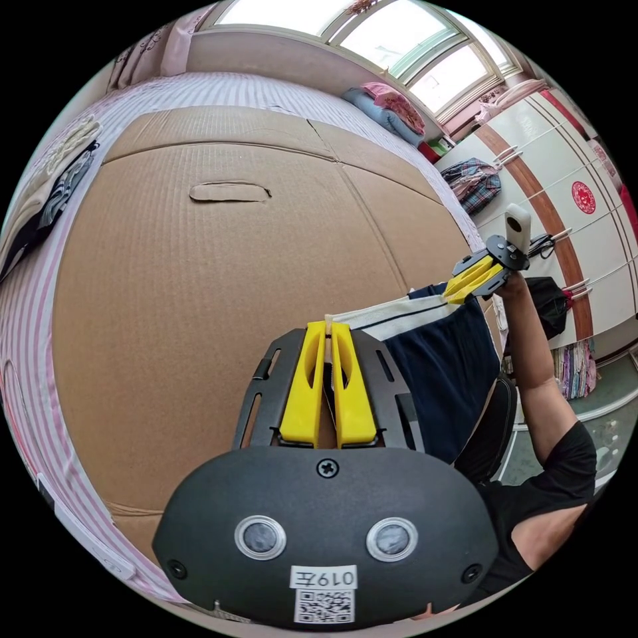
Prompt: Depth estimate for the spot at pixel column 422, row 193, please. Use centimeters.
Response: ~68.0 centimeters

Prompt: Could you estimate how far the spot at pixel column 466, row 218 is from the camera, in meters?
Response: ~1.141 meters

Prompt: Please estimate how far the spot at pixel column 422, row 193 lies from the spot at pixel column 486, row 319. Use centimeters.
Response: ~64.4 centimeters

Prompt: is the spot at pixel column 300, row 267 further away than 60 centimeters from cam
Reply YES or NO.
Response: NO

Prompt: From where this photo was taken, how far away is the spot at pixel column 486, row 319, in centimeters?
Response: ~63.0 centimeters

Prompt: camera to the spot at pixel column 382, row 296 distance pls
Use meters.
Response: ~0.326 meters

